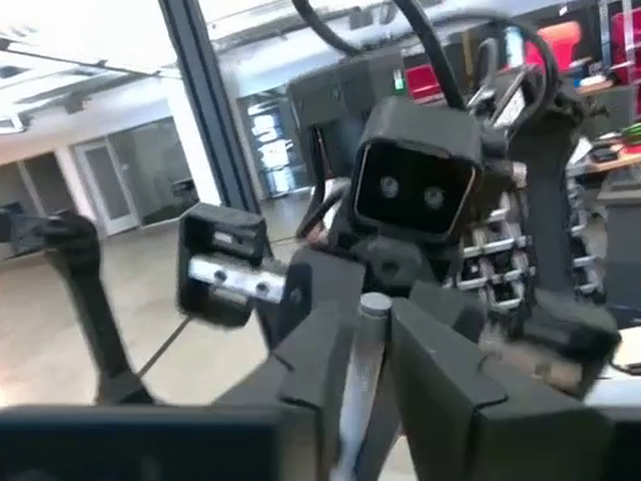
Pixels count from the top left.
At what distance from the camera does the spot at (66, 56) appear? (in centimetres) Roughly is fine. It's roughly 420 cm from the lens.
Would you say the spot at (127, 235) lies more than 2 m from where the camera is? Yes
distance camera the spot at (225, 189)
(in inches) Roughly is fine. Approximately 20 in.
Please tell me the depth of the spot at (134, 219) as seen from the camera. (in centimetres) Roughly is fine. Looks like 540 cm.
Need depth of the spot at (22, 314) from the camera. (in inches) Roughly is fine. About 171 in from the camera.
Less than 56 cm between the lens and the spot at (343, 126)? Yes
